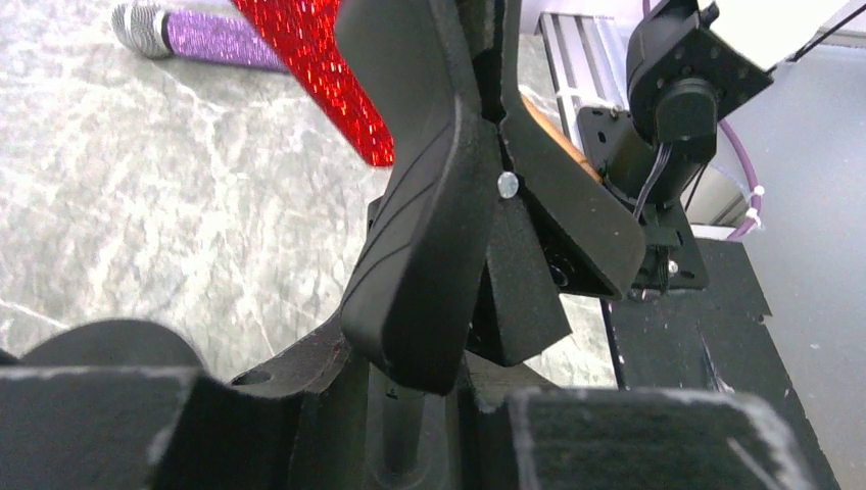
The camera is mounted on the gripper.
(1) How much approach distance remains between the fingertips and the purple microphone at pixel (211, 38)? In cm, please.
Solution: 32.8 cm
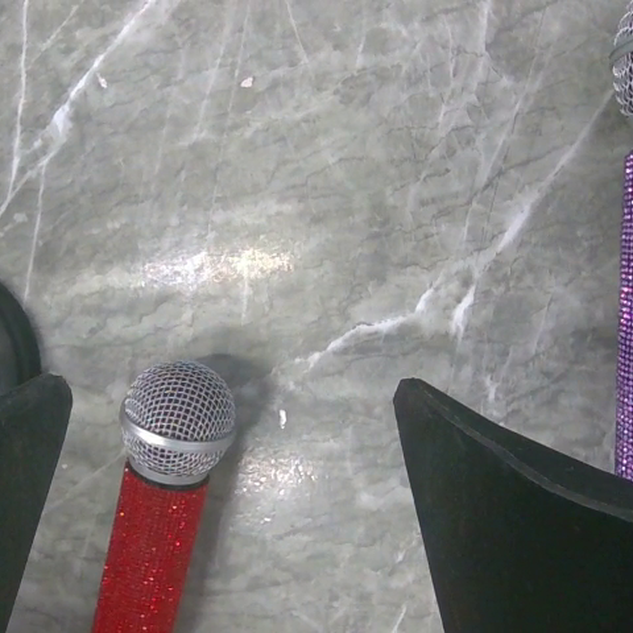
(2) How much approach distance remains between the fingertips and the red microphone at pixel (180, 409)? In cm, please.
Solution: 3.8 cm
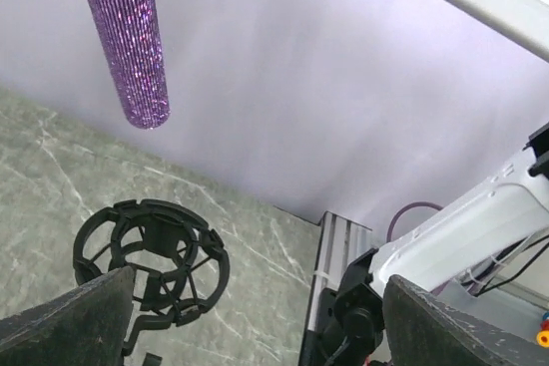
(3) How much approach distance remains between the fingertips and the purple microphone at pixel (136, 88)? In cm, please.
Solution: 19.2 cm
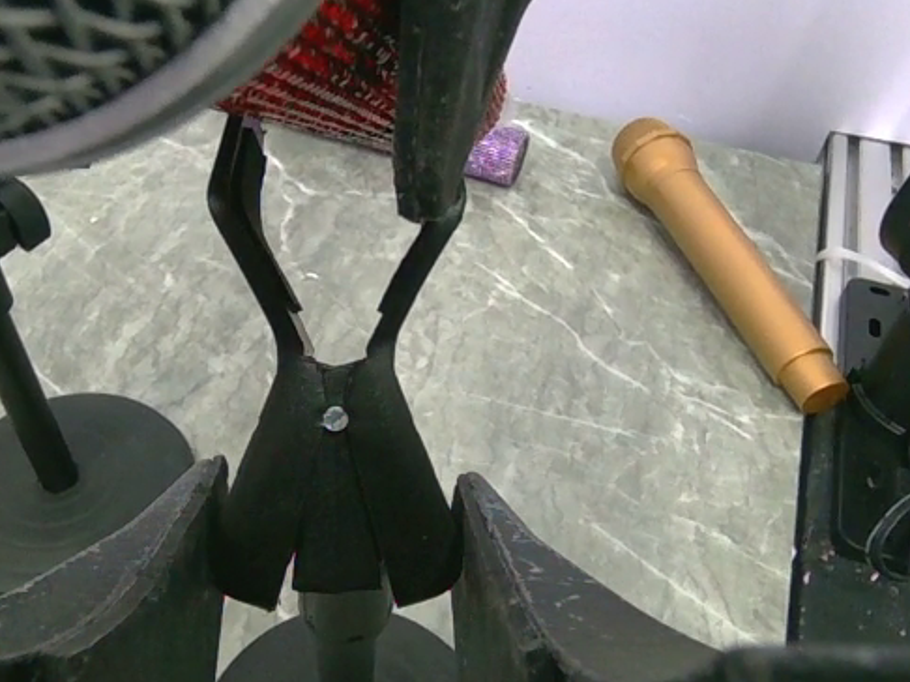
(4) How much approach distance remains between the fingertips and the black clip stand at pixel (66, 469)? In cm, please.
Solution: 11.0 cm
